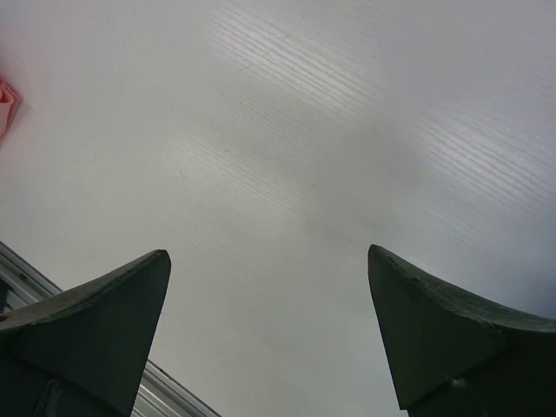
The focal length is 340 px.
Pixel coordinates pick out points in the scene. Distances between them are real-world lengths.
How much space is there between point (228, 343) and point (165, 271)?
24.2 cm

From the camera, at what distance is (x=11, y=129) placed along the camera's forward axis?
0.397 metres

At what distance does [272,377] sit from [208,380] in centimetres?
8.0

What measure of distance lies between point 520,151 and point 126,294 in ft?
0.861

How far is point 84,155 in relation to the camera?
369 millimetres

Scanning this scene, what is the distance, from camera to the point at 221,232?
1.087 ft

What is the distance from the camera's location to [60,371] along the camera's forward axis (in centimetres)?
7.6

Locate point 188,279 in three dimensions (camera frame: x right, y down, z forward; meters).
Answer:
(-0.094, 0.071, 0.357)

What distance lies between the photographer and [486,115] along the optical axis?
241mm

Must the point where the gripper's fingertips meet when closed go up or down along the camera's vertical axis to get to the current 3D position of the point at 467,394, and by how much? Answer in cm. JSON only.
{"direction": "down", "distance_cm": 1.9}

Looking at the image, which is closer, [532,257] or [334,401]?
[532,257]

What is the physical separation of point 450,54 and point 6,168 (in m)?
0.491

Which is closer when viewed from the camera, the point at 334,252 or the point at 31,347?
the point at 31,347

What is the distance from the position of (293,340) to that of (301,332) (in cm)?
1.3

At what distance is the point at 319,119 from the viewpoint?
0.279m

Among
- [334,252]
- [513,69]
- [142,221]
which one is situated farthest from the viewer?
[142,221]

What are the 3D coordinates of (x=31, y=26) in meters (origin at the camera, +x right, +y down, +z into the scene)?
(-0.260, -0.194, 0.357)

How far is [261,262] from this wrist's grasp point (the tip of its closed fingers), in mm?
178

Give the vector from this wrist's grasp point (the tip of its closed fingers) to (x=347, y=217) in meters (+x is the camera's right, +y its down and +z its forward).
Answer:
(0.062, -0.014, 0.139)

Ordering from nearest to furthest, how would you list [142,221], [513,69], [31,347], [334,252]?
[31,347] < [513,69] < [334,252] < [142,221]

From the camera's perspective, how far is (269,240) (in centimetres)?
31.6

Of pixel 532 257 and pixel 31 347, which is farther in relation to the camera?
pixel 532 257

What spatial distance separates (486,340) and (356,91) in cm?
23.4

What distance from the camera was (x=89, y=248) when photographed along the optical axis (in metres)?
0.395

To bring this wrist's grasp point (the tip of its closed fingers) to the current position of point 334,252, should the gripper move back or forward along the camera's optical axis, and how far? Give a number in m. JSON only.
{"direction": "forward", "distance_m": 0.149}

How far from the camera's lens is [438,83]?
24.6 cm

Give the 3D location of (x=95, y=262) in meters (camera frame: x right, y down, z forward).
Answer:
(-0.215, 0.060, 0.398)
